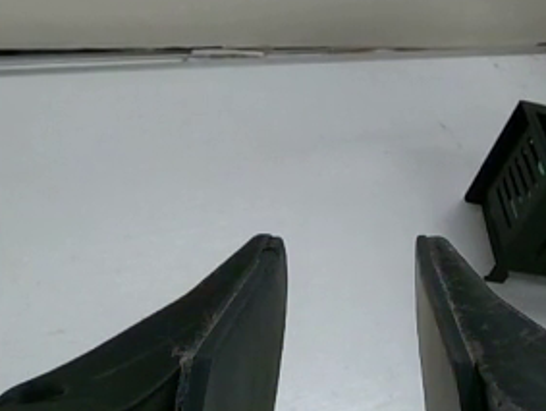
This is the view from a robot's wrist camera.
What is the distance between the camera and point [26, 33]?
Roughly 73.5 centimeters from the viewpoint.
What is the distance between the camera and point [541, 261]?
Roughly 64.8 centimeters from the viewpoint.
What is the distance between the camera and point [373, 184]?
Roughly 71.8 centimeters from the viewpoint.
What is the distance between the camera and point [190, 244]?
Roughly 61.6 centimeters from the viewpoint.
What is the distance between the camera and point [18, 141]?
Roughly 65.3 centimeters from the viewpoint.
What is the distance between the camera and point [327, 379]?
Roughly 55.8 centimeters from the viewpoint.
